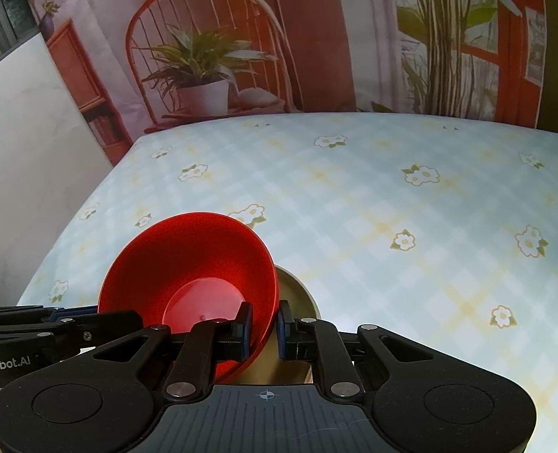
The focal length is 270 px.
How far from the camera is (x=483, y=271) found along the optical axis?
0.639 ft

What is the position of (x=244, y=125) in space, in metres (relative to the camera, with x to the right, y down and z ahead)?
(-0.059, -0.182, 0.476)

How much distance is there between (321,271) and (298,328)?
5.42 inches

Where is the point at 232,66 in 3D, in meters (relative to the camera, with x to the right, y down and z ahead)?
(-0.093, -0.335, 0.509)

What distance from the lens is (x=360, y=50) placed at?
41.7 centimetres

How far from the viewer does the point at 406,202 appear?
26.9cm

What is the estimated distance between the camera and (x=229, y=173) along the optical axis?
373 millimetres

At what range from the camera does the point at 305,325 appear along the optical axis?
100 mm

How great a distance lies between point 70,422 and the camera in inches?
1.27

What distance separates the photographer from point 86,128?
853 mm

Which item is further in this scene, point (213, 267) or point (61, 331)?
point (213, 267)

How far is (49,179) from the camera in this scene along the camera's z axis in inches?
30.44

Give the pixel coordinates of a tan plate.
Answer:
(295,291)

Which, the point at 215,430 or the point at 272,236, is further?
the point at 272,236

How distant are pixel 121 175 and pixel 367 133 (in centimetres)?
43.6

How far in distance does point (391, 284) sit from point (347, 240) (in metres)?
0.060

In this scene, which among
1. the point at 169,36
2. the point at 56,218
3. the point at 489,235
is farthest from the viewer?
the point at 56,218
